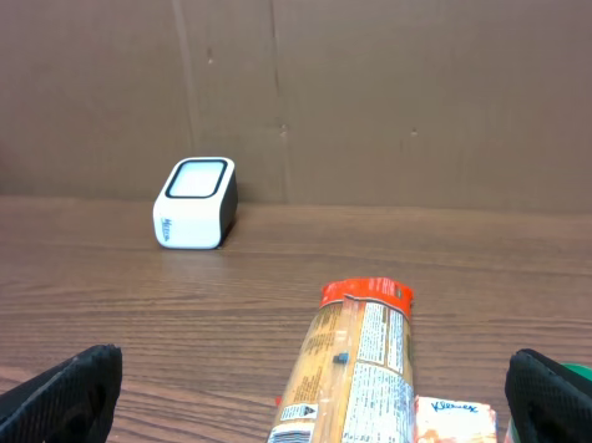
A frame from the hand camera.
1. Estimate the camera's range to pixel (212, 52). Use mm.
595 mm, roughly.
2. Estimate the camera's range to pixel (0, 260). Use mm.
545 mm, roughly.
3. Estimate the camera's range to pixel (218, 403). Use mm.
310 mm, roughly.
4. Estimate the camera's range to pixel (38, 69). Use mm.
677 mm, roughly.
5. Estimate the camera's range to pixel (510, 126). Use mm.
538 mm, roughly.
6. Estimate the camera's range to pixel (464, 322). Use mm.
370 mm, roughly.
